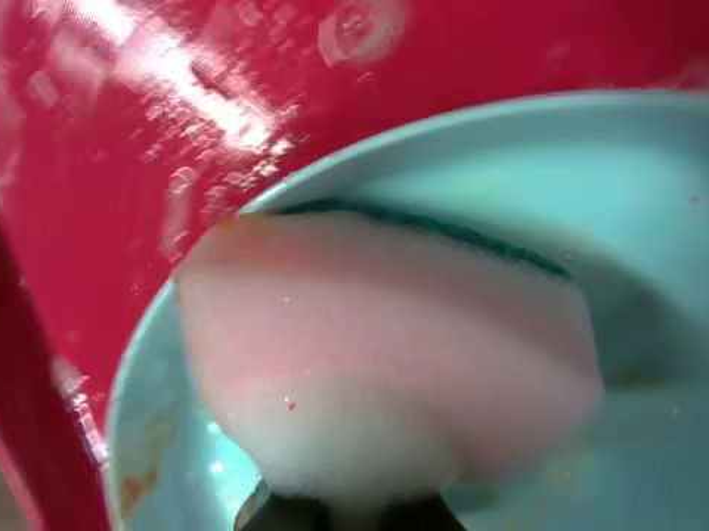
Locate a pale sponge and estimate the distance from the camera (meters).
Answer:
(386, 354), 0.071 meters

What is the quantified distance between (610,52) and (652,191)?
2.3 centimetres

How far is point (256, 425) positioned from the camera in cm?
7.2

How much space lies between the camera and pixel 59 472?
12.9 cm

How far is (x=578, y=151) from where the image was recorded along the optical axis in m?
0.07

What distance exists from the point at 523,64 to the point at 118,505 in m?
0.12

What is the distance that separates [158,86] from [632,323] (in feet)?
0.33

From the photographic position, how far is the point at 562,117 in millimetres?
72

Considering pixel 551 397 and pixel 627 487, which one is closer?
pixel 551 397

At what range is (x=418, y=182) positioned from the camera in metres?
0.08

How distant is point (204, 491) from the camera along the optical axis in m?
0.11

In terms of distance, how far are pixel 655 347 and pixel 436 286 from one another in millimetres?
47

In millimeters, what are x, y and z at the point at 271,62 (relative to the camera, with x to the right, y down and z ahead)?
(-15, -37, 87)

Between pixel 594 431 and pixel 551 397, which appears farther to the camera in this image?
pixel 594 431

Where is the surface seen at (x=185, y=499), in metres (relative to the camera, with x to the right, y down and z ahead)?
(-0.039, 0.055, 0.111)

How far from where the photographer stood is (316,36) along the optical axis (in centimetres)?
8.4

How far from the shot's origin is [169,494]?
110 millimetres
